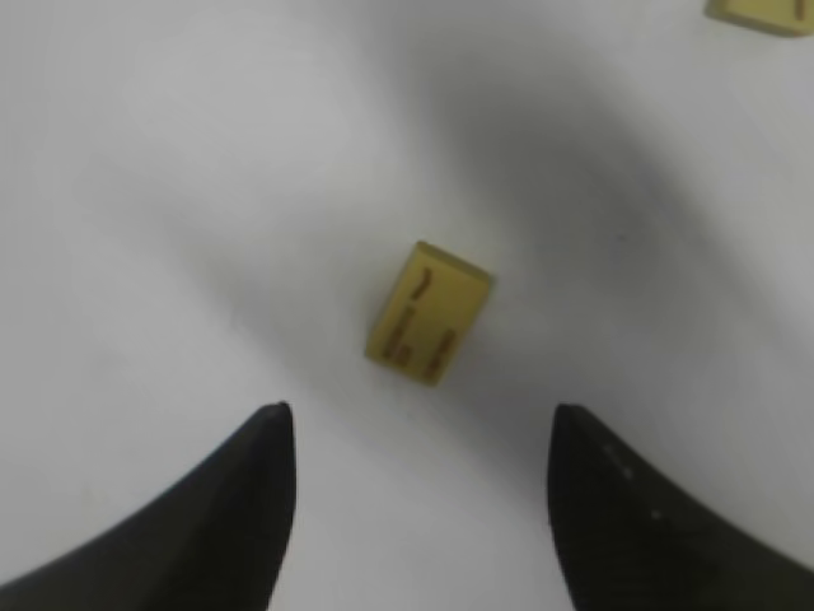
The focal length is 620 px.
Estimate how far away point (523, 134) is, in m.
0.16
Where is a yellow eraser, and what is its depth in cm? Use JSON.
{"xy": [434, 306], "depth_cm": 16.4}
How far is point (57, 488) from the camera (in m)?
0.19
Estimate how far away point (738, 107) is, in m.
0.16
